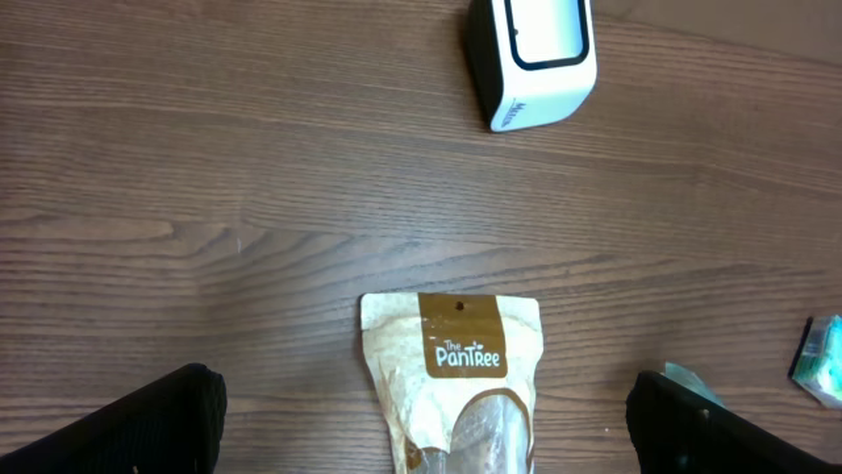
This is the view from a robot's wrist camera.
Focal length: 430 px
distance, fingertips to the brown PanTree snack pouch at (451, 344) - 225 millimeters
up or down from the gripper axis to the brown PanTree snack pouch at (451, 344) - down
